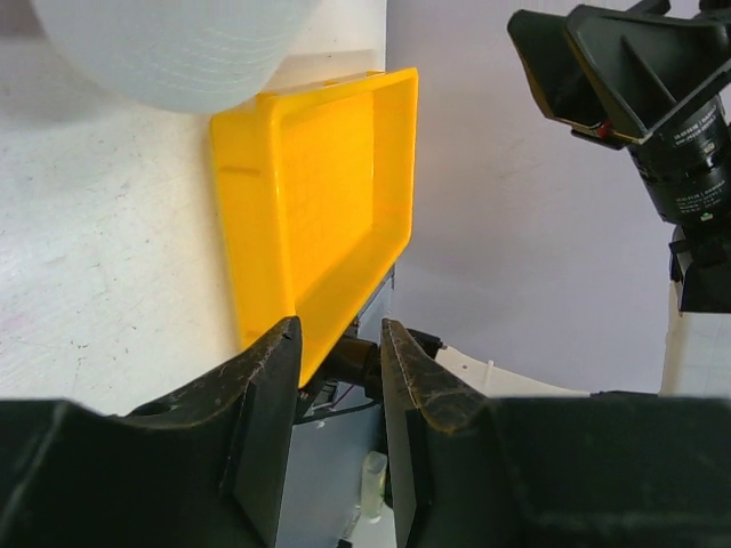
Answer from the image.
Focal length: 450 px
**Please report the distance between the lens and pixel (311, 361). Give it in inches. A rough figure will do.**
17 in.

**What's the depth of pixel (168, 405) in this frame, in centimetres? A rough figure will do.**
8 cm.

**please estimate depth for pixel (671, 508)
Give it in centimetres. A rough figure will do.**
3 cm.

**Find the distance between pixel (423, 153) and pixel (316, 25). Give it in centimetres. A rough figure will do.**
34 cm.

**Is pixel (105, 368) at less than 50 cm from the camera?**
Yes.

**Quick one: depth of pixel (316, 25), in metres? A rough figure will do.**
0.44 m.

